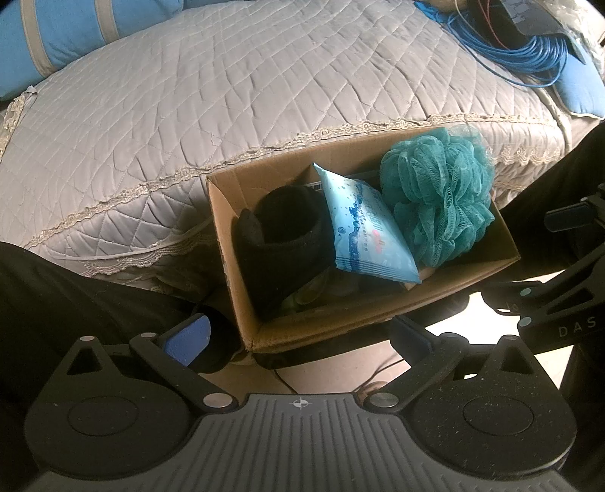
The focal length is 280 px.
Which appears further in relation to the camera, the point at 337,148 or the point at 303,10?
the point at 303,10

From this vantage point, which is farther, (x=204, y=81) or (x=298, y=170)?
(x=204, y=81)

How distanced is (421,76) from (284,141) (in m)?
0.26

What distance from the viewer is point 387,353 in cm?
56.3

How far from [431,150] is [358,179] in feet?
0.31

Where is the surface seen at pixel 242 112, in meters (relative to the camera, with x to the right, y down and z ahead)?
(-0.070, -0.169, 0.305)

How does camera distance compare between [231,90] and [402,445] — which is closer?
[402,445]

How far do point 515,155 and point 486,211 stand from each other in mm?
331

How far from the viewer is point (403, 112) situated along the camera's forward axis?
1.074 feet

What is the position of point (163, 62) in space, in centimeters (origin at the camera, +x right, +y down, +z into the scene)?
(-23.8, -33.1, 36.3)

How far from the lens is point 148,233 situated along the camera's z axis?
315 mm

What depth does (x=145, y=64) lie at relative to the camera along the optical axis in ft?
1.20

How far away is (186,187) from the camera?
0.962 feet

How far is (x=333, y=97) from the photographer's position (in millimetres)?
318

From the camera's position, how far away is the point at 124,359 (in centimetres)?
8.0

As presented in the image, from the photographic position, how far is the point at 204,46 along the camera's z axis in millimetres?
382

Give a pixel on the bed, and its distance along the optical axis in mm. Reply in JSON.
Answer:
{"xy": [226, 94], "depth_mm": 317}

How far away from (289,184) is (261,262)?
98 millimetres
